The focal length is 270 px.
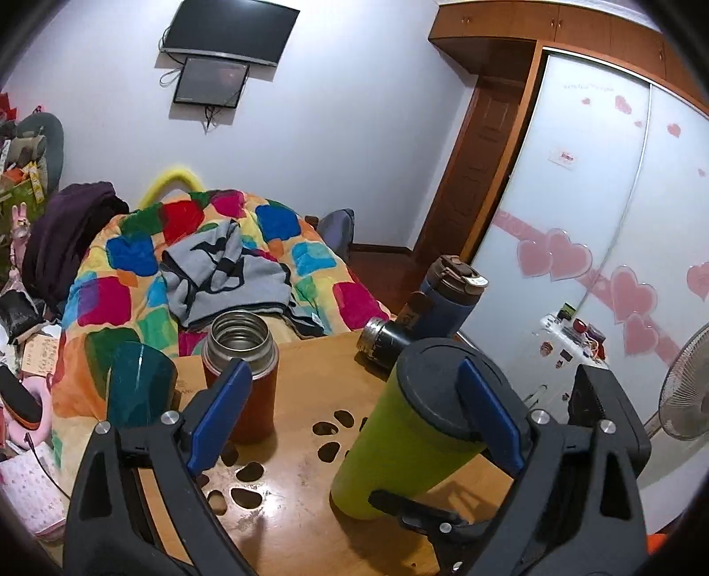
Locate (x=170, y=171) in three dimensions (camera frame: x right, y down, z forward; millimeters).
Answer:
(-1138, -712, 1287)

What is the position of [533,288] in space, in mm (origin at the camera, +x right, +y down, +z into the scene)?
(955, 6, 1236)

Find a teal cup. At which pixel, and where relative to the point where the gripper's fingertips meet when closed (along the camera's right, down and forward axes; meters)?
(138, 386), offset (-0.184, 0.050, 0.035)

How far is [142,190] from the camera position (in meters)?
1.234

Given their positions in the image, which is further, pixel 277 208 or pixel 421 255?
pixel 421 255

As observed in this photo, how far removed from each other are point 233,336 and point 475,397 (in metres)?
0.156

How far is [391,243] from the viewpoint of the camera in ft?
8.724

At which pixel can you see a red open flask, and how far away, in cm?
(259, 406), 19.4 cm

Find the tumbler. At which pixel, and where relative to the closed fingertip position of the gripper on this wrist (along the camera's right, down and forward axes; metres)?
[399, 452], offset (0.021, 0.043, -0.020)

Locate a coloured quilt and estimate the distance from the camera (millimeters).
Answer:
[133,266], 525 millimeters

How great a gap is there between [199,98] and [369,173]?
4.631 ft

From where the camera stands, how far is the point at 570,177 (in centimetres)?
98.5

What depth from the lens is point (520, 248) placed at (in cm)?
129.0

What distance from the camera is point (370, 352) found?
345mm

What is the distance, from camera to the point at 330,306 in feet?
2.309

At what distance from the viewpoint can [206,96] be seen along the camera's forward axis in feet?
3.574

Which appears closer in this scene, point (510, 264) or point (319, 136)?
point (510, 264)

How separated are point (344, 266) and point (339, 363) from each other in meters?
0.517

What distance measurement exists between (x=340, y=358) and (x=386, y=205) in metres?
2.170

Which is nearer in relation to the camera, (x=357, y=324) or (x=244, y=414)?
(x=244, y=414)

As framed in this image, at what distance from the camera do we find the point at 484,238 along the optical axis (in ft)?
4.824
